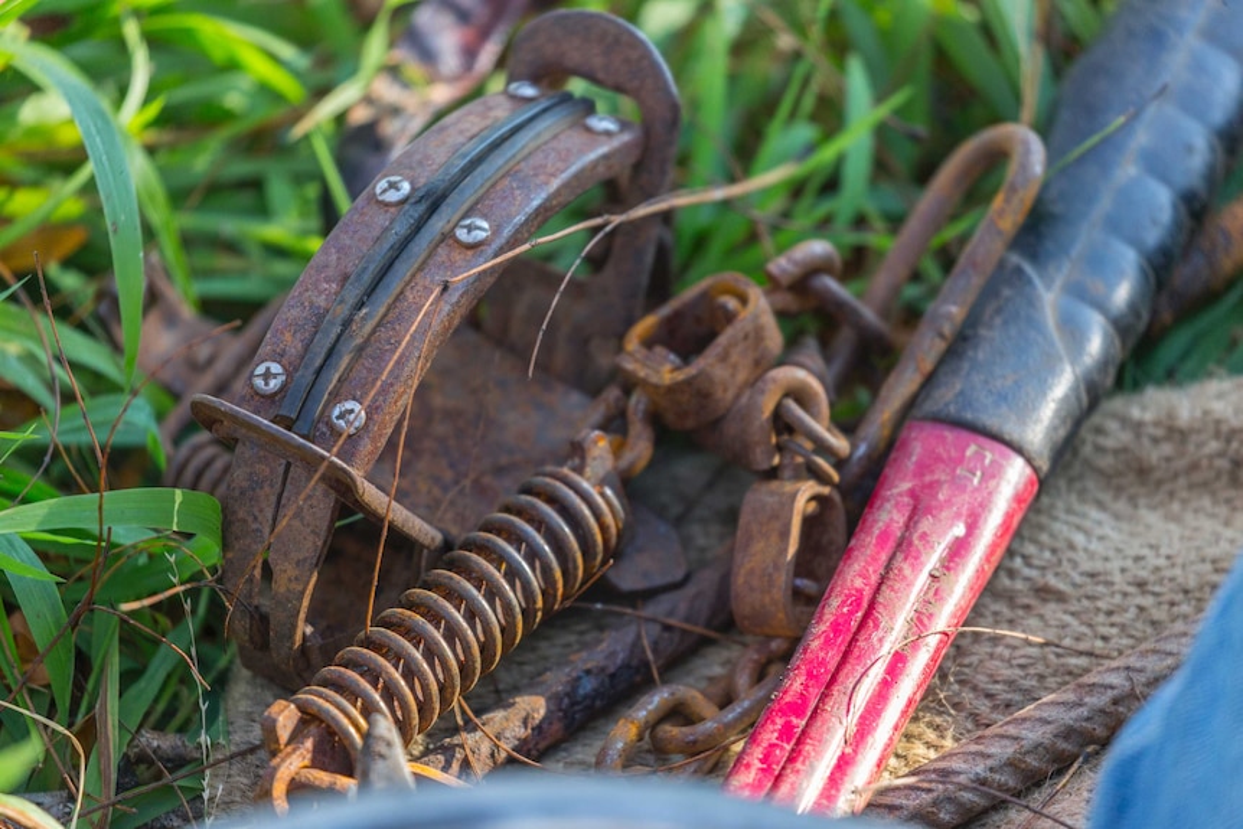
Looking at the picture, what's the actual width of the rusty spring coil at pixel (x=469, y=609)?
(A) 0.049 m
(B) 0.106 m
(C) 0.023 m
C

Along its longest axis, how long is the steel trap jaw at pixel (x=405, y=340)?
(A) 0.163 m
(B) 0.077 m
A

If I'm looking through this camera, how far away is the rusty spring coil at pixel (x=469, y=609)?
(A) 0.181 m
(B) 0.391 m
(C) 0.845 m
B

